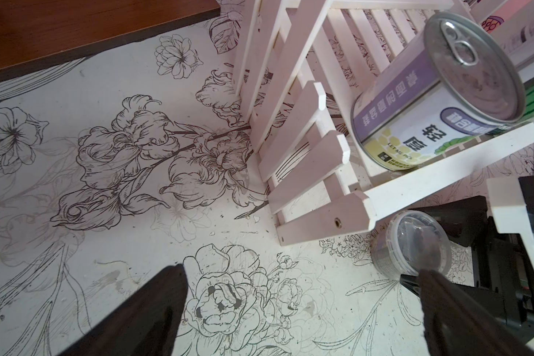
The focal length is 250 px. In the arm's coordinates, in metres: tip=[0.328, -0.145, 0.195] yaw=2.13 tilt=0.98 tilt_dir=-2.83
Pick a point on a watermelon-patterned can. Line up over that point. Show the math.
Watermelon-patterned can: at (449, 92)
Spot straight below the gripper: (241, 278)
Gap right in the picture ≈ 0.072 m
Gap up in the picture ≈ 0.081 m
Picture right, in the arm's axes = (cos(yaw), sin(yaw)) = (cos(2.13), sin(2.13)) = (-0.531, 0.848)
Picture up, in the arm's axes = (-sin(yaw), cos(yaw)) = (-0.848, -0.531)
Move = gap right × picture right + gap up × picture up = 0.072 × (-0.531, 0.848) + 0.081 × (-0.848, -0.531) = (-0.107, 0.018) m
New position = tip + move = (0.328, -0.145) + (-0.107, 0.018) = (0.221, -0.127) m
Length of the move = √((-0.107)² + 0.018²) = 0.109 m
Lined up before the move (within 0.02 m)? 0.109 ≥ 0.02, so no
